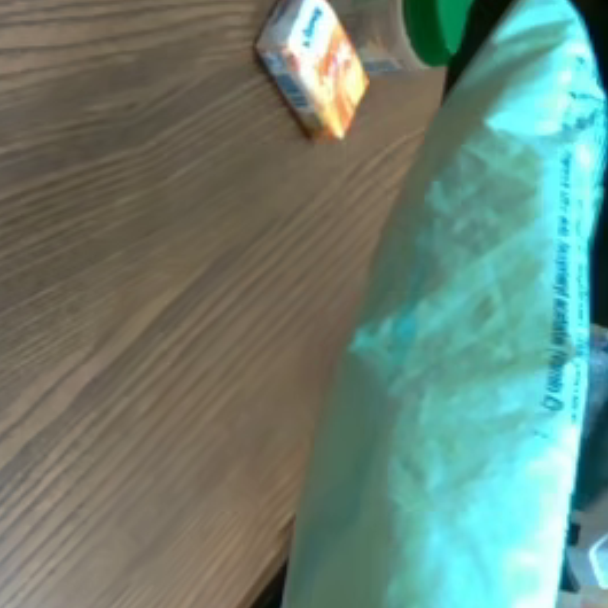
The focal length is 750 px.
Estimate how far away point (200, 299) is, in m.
0.40
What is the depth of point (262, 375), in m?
0.45
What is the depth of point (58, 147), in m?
0.32
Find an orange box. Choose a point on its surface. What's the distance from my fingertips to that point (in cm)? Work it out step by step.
Where the fingertips would meet: at (382, 604), depth ≈ 9.5 cm
Orange box: at (304, 47), depth ≈ 41.6 cm
Forward = object depth - fingertip depth = 41.6 - 9.5 = 32.1 cm
Right of the fingertips ≈ -4.7 cm
Down from the fingertips ≈ -19.7 cm
Total distance = √(forward² + right² + down²) = √(32.1² + (-4.7)² + (-19.7)²) = 38.0 cm
